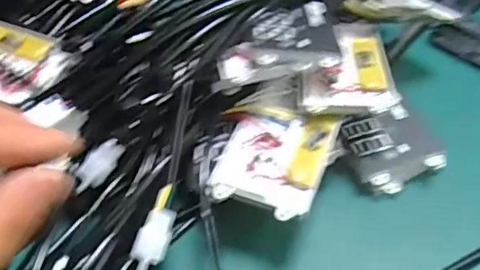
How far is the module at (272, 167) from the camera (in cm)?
32.0
